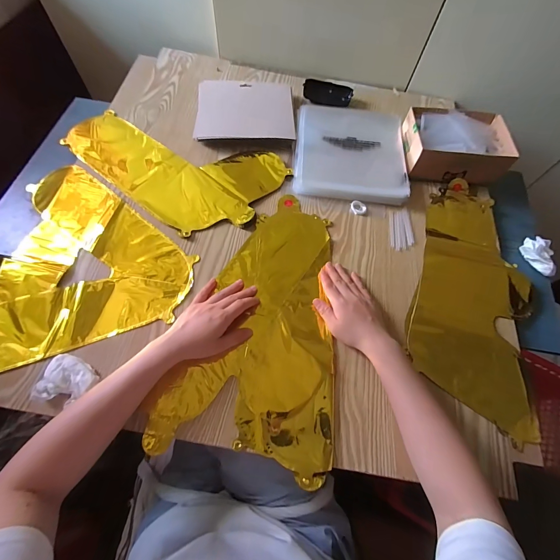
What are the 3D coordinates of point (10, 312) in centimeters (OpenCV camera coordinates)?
(-40.2, 4.8, 44.2)

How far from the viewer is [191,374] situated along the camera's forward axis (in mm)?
414

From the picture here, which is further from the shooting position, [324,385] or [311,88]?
[311,88]

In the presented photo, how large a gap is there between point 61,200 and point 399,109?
0.741 metres

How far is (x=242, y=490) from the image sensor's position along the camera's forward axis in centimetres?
44.7

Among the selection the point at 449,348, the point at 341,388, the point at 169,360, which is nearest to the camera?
the point at 169,360

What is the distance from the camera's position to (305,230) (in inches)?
20.85

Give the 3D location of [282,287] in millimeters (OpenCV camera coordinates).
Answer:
(5, 12, 486)

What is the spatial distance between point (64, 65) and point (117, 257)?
801mm

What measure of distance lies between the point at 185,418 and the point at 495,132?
76.4cm

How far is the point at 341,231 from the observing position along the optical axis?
0.536m

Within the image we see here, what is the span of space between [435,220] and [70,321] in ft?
2.096

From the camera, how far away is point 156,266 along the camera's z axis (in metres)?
0.482

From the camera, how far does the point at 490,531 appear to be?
286 millimetres

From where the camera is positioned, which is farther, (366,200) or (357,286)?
(366,200)

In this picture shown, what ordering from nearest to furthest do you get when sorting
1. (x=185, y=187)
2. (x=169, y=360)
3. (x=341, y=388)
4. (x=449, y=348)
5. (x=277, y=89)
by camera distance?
1. (x=169, y=360)
2. (x=341, y=388)
3. (x=449, y=348)
4. (x=185, y=187)
5. (x=277, y=89)

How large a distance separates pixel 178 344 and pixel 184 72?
66.6 centimetres

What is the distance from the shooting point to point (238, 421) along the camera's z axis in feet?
1.283

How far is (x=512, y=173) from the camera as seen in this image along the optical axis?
25.90 inches

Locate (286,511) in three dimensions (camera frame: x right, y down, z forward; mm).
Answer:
(10, 338, 432)

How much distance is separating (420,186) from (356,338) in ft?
1.224

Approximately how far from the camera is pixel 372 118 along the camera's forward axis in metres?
0.627

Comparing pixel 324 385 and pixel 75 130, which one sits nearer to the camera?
pixel 324 385
